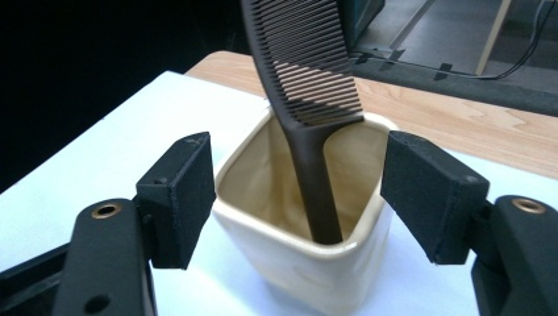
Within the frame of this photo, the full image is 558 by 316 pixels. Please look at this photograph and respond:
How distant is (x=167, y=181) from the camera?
73mm

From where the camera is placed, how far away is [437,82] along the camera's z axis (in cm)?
128.4

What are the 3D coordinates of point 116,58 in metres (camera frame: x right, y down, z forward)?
(-0.549, -0.341, 0.965)

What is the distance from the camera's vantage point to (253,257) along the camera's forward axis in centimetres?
16.7

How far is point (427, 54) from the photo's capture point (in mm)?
1460

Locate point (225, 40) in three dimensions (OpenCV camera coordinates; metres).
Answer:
(-0.243, -0.552, 1.325)

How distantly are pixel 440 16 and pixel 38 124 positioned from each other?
79.74 inches

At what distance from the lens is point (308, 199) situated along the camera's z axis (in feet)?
0.530

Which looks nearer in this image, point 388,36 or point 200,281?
point 200,281

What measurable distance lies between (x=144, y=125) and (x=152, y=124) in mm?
11

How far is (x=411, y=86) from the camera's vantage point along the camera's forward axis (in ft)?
4.302

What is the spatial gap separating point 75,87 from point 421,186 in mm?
1079

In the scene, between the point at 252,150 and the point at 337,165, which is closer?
the point at 252,150

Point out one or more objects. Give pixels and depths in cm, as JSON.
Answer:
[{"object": "cream cup", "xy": [316, 263], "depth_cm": 11.6}]

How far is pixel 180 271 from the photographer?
0.760 ft

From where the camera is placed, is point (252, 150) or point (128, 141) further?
point (128, 141)

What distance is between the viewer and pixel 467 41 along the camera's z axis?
4.805 ft

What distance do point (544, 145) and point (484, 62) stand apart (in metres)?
1.240
